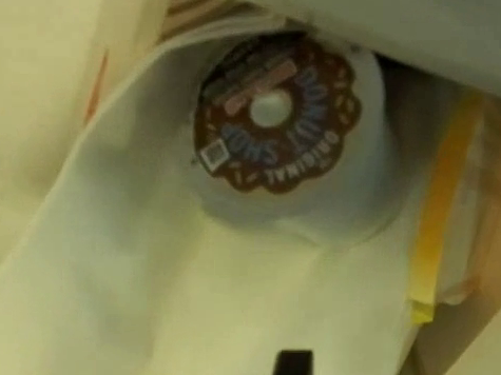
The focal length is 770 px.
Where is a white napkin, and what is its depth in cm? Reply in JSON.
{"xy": [126, 326], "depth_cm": 18.9}
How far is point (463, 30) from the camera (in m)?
0.178
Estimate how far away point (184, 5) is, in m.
0.154
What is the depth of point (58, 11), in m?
0.207
